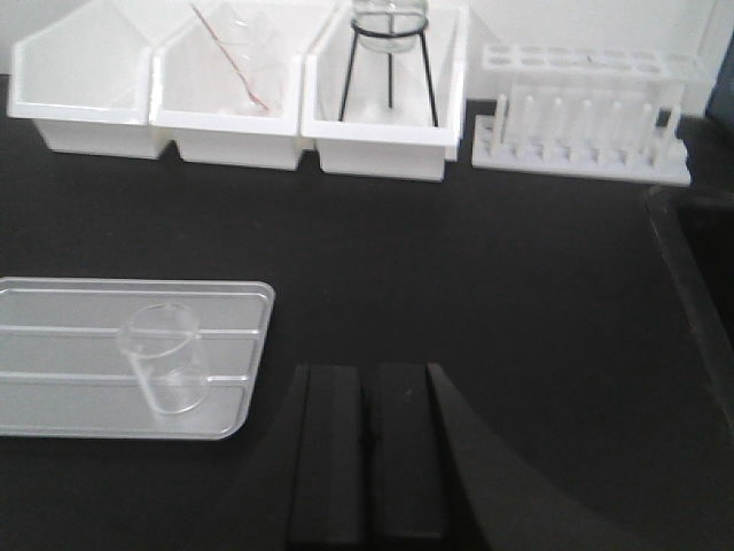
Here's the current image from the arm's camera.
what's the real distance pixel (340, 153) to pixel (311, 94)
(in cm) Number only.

6.4

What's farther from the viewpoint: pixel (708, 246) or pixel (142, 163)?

pixel (142, 163)

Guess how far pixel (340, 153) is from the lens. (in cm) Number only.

57.9

